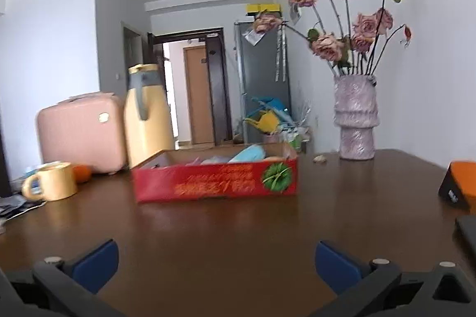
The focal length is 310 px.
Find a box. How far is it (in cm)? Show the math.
Position in the image: (215, 184)
Opposite edges: (132, 176), (297, 168)
Apparent span = √((297 − 132)² + (176 − 168)²) = 165 px
Real span ≈ 32.2 cm
Depth = focal length × real span ÷ apparent span = 310 × 32.2 ÷ 165 = 60.5 cm
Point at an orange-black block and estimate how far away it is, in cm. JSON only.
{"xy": [471, 188], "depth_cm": 43.0}
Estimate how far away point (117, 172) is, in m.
0.923
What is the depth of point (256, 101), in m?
2.965
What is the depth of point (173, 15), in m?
4.713
